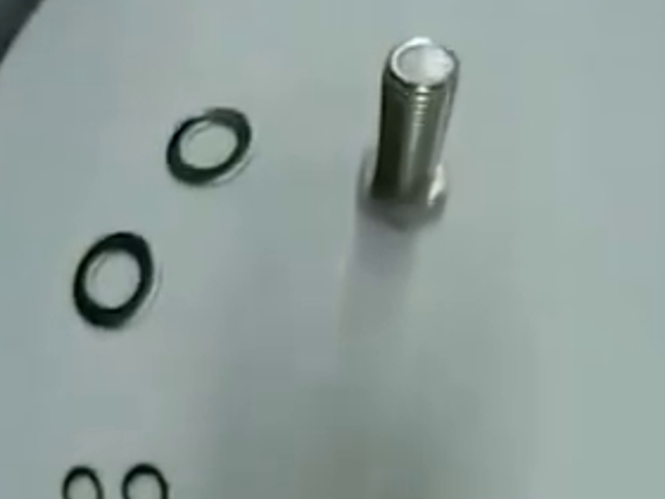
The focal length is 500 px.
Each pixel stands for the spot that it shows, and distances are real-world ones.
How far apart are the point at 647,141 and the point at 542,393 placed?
0.120 meters

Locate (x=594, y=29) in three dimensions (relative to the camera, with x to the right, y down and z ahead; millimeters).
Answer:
(123, -113, 207)

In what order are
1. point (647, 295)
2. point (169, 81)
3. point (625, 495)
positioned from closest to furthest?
point (625, 495) < point (647, 295) < point (169, 81)

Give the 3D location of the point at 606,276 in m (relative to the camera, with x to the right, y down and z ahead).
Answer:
(0.096, 0.007, 0.159)

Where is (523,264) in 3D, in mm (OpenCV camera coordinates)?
(64, 4, 162)

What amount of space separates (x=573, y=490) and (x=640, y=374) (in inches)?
1.84

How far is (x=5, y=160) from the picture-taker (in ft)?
0.648

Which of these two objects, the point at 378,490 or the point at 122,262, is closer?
the point at 378,490

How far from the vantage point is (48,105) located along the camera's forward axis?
207 mm

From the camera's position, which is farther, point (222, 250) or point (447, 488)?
point (222, 250)

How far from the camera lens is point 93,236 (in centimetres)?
17.7

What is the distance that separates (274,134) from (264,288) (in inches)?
2.41

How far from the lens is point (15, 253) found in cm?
17.8

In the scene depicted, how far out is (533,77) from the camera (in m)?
0.194

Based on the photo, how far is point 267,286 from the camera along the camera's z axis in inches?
6.48

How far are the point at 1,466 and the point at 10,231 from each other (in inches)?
3.71

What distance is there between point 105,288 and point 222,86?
9.3 cm

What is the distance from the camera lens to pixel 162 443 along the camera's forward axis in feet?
0.482

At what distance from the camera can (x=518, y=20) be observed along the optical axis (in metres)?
0.208

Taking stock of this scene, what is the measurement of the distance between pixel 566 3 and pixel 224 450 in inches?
9.83

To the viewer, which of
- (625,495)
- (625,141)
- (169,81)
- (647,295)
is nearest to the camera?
(625,495)

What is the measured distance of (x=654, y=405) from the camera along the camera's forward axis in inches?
5.51
